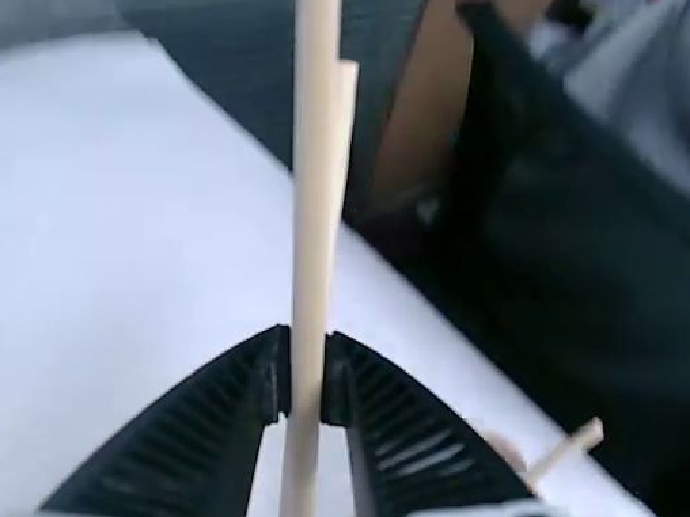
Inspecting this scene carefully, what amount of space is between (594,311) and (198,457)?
0.481m

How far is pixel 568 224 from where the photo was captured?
50.3cm

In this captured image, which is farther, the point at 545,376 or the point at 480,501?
the point at 545,376

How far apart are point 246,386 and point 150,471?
1.00 inches

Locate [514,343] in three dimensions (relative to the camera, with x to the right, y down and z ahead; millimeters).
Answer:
(163, 83, 605)

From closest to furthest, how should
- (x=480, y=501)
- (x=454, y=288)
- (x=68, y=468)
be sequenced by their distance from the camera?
(x=480, y=501), (x=68, y=468), (x=454, y=288)

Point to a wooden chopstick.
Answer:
(315, 133)

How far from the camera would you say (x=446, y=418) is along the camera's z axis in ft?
0.334

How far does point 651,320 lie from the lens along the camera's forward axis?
47.9 centimetres

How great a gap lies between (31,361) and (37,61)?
36.0 centimetres

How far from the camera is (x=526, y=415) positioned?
0.480 metres

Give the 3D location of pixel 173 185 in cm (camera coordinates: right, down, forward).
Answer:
(-15.3, -6.5, 54.4)

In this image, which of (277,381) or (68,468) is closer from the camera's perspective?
(277,381)

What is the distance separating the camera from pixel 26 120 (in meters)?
0.550

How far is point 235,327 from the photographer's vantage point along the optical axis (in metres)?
0.458

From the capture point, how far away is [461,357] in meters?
0.502

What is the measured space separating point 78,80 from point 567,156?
46.7 cm

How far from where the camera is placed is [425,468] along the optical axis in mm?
92
